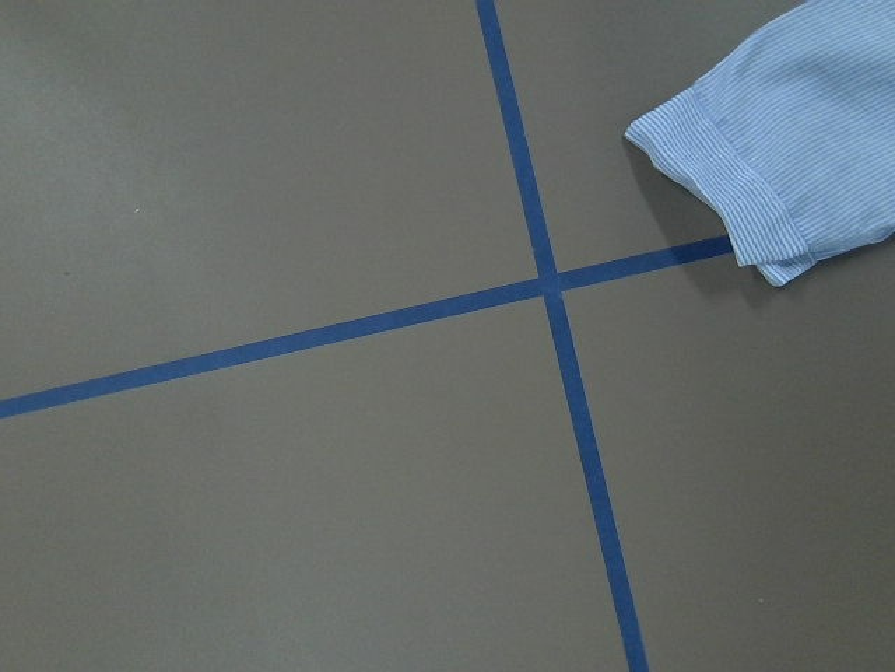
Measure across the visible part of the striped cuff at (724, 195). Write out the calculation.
Physical size ≈ 11.1 cm
Endpoints: (656, 109), (790, 278)
Size in the image = √((790 - 656)² + (278 - 109)²) = 216 px
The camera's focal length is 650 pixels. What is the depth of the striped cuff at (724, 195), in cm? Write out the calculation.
Depth = focal length × physical size / size in the image = 650 × 11.1 / 216 = 33.4 cm
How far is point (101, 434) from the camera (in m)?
0.366
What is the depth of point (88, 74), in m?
0.378
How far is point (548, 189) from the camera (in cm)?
35.1
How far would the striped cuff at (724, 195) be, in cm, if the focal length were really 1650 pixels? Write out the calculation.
Depth = focal length × physical size / size in the image = 1650 × 11.1 / 216 = 84.8 cm
